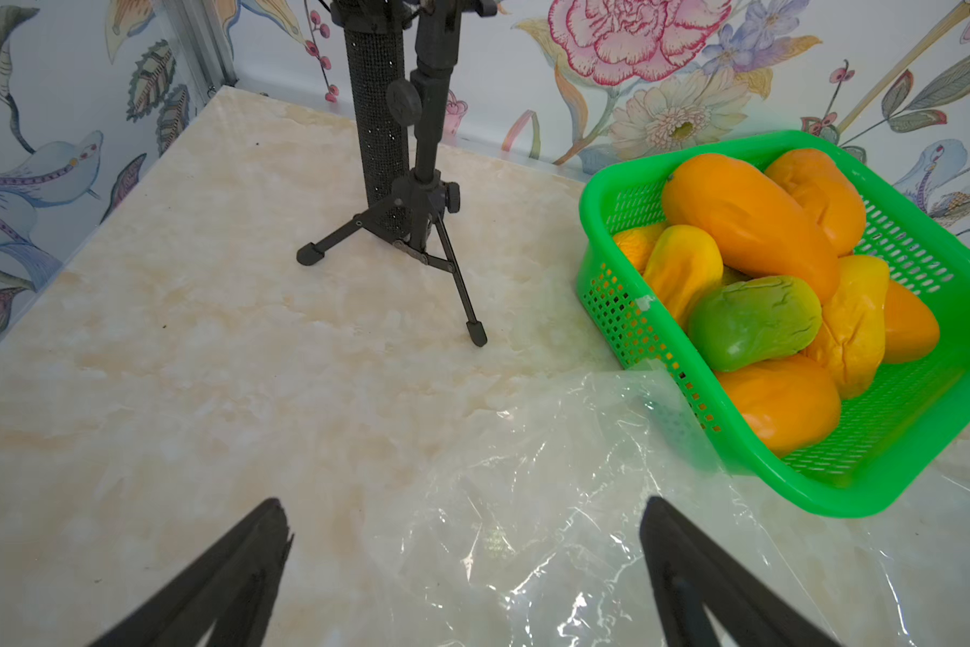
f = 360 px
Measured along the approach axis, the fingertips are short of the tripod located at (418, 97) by 17 centimeters.
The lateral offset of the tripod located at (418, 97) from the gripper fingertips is 3 centimeters left.
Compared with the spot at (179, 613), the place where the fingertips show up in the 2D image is higher.
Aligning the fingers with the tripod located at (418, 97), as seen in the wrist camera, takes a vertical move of 10 centimeters up.
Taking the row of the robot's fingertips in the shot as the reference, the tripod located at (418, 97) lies above it.
